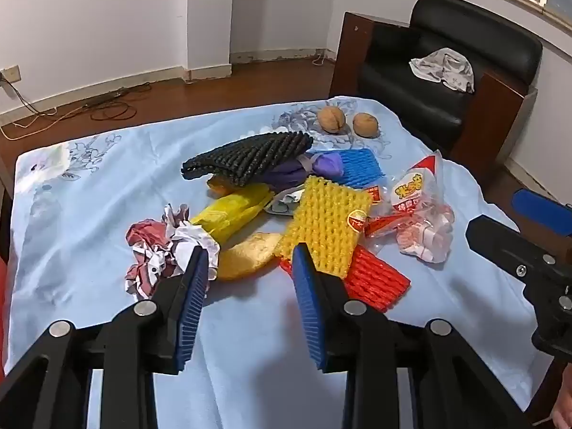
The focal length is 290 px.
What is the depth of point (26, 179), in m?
0.26
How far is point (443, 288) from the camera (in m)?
0.20
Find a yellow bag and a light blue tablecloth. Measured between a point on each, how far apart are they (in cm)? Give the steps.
Yellow bag: at (232, 214), depth: about 23.3 cm
Light blue tablecloth: at (92, 207), depth: about 24.8 cm
Gap in the image plane: about 13.5 cm
Depth gap = 24.8 - 23.3 = 1.5 cm
Straight-line distance = sqrt(gap in the image plane^2 + depth gap^2) = sqrt(13.5^2 + 1.5^2) = 13.6 cm
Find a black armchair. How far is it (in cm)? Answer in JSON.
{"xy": [415, 98], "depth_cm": 98.4}
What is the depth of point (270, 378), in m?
0.15
